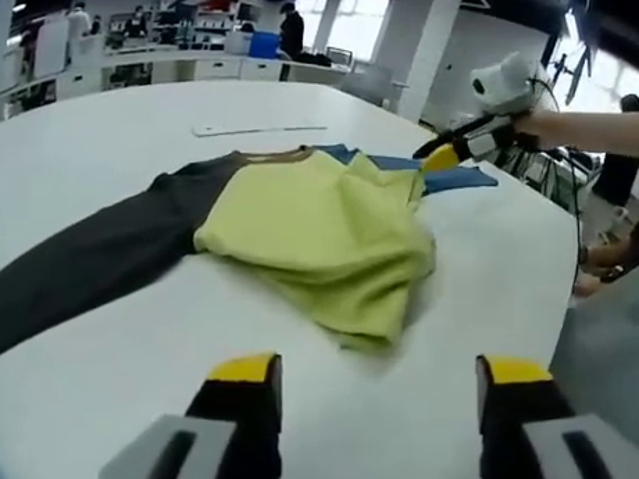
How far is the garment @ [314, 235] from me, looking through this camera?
about 28.6 cm
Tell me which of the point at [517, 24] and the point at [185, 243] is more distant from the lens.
the point at [517, 24]
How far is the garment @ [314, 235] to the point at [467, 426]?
about 21.4 cm
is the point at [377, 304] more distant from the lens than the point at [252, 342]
yes
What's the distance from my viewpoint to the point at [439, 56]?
about 378.1 cm
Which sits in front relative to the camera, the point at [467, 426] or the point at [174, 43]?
the point at [467, 426]
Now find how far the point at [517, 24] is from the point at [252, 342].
about 561.5 cm
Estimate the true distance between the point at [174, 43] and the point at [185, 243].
about 611.8 cm
